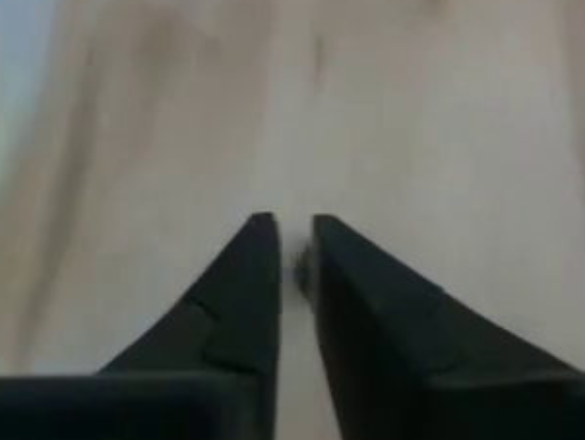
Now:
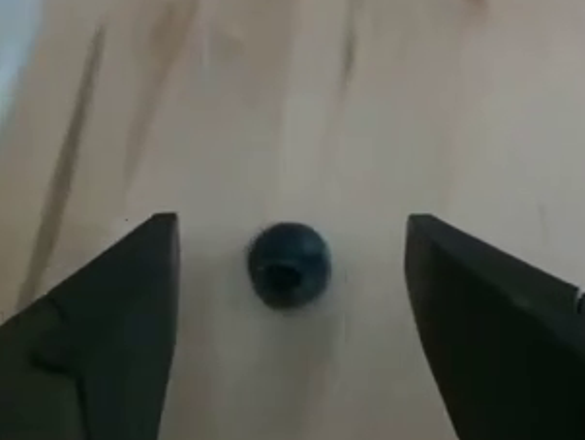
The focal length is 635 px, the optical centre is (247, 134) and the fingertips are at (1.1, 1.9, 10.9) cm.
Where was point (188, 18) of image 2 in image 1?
[176, 27]
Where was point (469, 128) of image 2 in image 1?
[428, 119]
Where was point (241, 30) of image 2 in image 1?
[223, 36]
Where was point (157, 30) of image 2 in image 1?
[150, 38]
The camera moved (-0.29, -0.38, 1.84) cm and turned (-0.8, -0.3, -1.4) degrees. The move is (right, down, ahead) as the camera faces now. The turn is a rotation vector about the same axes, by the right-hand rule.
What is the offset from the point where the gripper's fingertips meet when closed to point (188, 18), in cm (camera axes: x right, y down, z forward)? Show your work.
Same point in image 1: (176, 27)
Lens distortion: small
Without the rotation = (176, 27) rotated by (0.8, 0.3, 1.4) degrees = (182, 16)
Parallax in x = 182 − 188 = -6 px, too small to triangulate
Estimated depth ≈ 14.4 cm
Right of the camera = (x − centre x) × depth / focal length = (188 − 247) × 14.4 / 635 = -1.3 cm
Down from the camera = (y − centre y) × depth / focal length = (18 − 134) × 14.4 / 635 = -2.6 cm
Offset = (right, down, depth) − fingertips = (-1.3, -2.6, 14.4) − (1.1, 1.9, 10.9) = (-2.4, -4.5, 3.5) cm
Would closing now pinch that exact spot? no
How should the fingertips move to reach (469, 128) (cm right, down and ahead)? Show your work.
Same point in image 1: (428, 119)
Lens distortion: small
Without the rotation = (428, 119) rotated by (0.8, 0.3, 1.4) degrees = (432, 115)
Parallax in x = 432 − 469 = -37 px
Pixels from centre = 432 − 247 = 185 px
Depth = (focal length × move right − pixels from centre × move ahead) / parallax = (635 × (-0.29) − 185 × 1.84) / (-37) = (-184.15 − 340.4) / (-37) = -524.55 / (-37) = 14.2 cm
Right of the camera = (x − centre x) × depth / focal length = (469 − 247) × 14.2 / 635 = 5.0 cm
Down from the camera = (y − centre y) × depth / focal length = (128 − 134) × 14.2 / 635 = -0.1 cm
Offset = (right, down, depth) − fingertips = (5.0, -0.1, 14.2) − (1.1, 1.9, 10.9) = (3.9, -2.0, 3.3) cm
Would closing now pinch that exact spot? no
